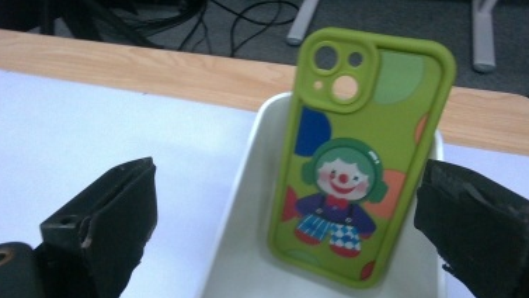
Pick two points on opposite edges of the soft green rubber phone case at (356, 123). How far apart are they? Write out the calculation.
Actual size ≈ 14.8 cm
Edge pixels: (309, 268), (386, 35)
Size in pixels = √((386 - 309)² + (268 - 35)²) = 245 px
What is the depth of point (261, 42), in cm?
139.0
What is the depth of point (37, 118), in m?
0.326
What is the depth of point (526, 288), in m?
0.061
